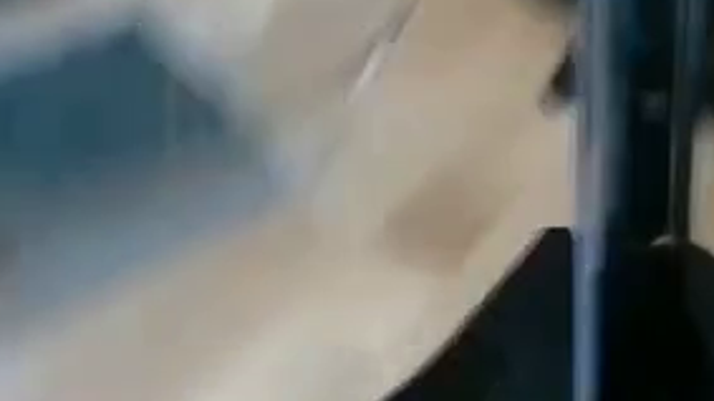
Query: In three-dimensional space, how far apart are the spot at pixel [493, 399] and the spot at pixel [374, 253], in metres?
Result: Approx. 0.363m.
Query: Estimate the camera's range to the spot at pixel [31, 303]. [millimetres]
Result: Approx. 361mm.
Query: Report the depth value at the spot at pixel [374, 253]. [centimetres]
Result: Approx. 42.6cm.
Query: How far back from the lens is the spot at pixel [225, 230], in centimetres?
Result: Approx. 41.1cm.
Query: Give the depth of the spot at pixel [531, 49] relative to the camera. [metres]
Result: Approx. 0.591m.
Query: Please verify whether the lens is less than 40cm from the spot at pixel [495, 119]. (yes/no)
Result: No.
